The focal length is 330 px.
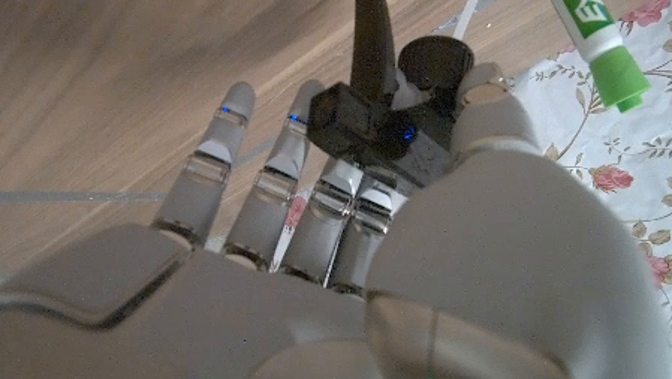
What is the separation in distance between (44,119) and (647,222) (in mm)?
637

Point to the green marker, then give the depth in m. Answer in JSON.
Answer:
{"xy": [576, 8], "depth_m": 0.174}

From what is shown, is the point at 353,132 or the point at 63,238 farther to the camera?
the point at 63,238

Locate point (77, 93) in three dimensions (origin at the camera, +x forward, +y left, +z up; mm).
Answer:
(179, 143, 49)

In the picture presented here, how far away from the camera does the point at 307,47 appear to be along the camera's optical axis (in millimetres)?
227

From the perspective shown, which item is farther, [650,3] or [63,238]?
[650,3]

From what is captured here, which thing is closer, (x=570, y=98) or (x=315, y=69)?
(x=315, y=69)

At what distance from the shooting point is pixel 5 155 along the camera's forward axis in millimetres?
199

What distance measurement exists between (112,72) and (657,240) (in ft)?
2.013

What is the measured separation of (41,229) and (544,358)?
41.6cm

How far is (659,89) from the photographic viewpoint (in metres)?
0.445

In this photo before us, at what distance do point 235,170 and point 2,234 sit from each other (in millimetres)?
216

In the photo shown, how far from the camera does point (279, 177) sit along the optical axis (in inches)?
4.97

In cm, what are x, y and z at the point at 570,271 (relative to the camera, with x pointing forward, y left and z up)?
(4.7, -3.3, -1.1)

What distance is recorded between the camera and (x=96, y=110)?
0.196 meters

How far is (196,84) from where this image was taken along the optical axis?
21.5cm

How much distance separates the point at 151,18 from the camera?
15.8 cm

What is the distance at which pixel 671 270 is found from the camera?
1.447ft
